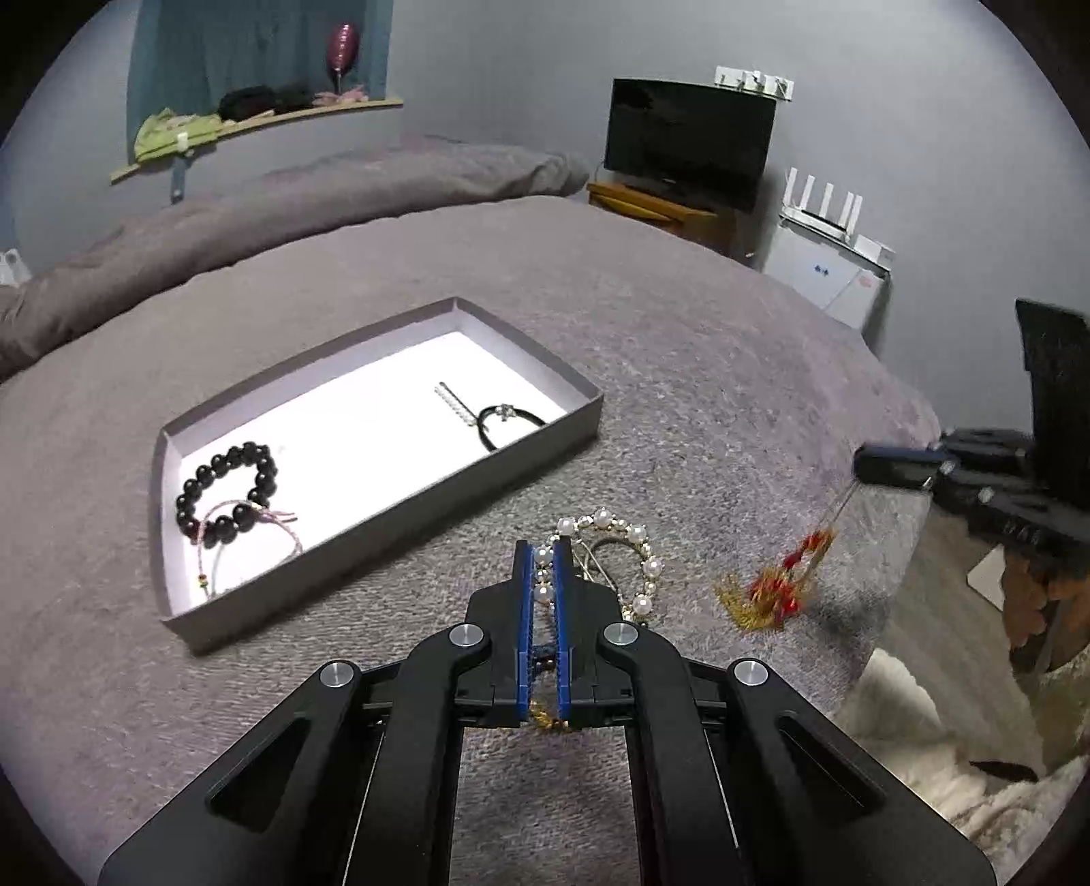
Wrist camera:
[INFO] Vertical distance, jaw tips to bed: 0.07 m
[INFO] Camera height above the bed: 0.19 m
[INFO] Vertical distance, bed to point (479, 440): 0.00 m
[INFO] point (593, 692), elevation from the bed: 0.11 m
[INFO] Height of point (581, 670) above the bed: 0.11 m
